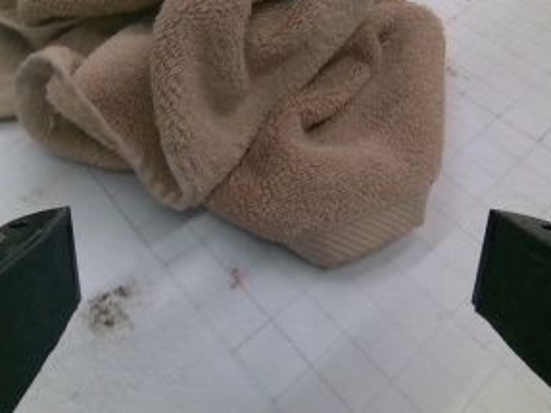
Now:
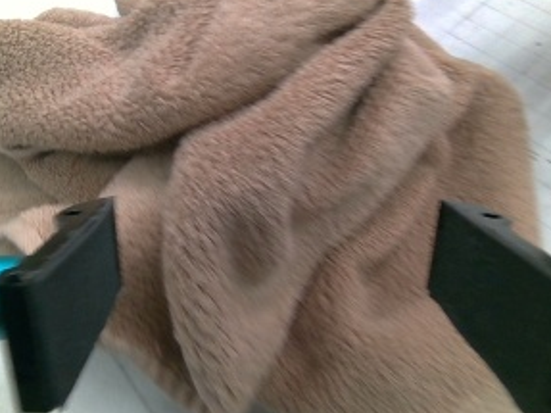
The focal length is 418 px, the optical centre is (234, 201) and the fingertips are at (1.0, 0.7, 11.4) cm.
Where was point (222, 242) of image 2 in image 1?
[193, 50]
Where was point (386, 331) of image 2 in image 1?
[317, 149]
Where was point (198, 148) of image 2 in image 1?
out of view
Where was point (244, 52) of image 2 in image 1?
out of view
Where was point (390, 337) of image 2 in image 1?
[319, 151]
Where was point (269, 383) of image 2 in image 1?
[225, 188]
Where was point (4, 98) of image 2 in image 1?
out of view
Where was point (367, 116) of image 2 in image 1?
out of view
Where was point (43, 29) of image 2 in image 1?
out of view
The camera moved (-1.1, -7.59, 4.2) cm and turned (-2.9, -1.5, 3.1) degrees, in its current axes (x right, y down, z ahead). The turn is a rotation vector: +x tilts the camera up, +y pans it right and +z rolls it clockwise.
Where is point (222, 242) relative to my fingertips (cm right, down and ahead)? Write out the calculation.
Match in image 1: (193, 50)
Lens distortion: small
Corrected for the turn = (193, 50) rotated by (2.9, 1.5, -3.1) degrees = (195, 28)
Shift in y = 28 - 242 = -214 px
Pixels from centre = 28 - 201 = -173 px
Depth = (focal length * move down - pixels from centre * move ahead) / shift = (418 * (-7.59) - (-173) * 4.2) / (-214) = (-3172.62 - (-726.6)) / (-214) = -2446.02 / (-214) = 11.4 cm
Right of the camera = (x - centre x) * depth / focal length = (222 - 234) * 11.4 / 418 = -0.3 cm
Down from the camera = (y - centre y) * depth / focal length = (242 - 201) * 11.4 / 418 = 1.1 cm
From the fingertips = (right, down, depth) - fingertips = (-0.3, 1.1, 11.4) - (1.0, 0.7, 11.4) = (-1.3, 0.4, 0.0) cm
Between the fingers? yes
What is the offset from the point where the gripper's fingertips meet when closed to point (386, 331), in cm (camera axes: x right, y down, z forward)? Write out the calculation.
Match in image 1: (317, 149)
Lens distortion: small
Corrected for the turn = (317, 149) rotated by (2.9, 1.5, -3.1) degrees = (326, 122)
Shift in y = 122 - 331 = -209 px
Pixels from centre = 122 - 201 = -79 px
Depth = (focal length * move down - pixels from centre * move ahead) / shift = (418 * (-7.59) - (-79) * 4.2) / (-209) = (-3172.62 - (-331.8)) / (-209) = -2840.82 / (-209) = 13.6 cm
Right of the camera = (x - centre x) * depth / focal length = (386 - 234) * 13.6 / 418 = 4.9 cm
Down from the camera = (y - centre y) * depth / focal length = (331 - 201) * 13.6 / 418 = 4.2 cm
From the fingertips = (right, down, depth) - fingertips = (4.9, 4.2, 13.6) - (1.0, 0.7, 11.4) = (3.9, 3.5, 2.2) cm
Between the fingers? no
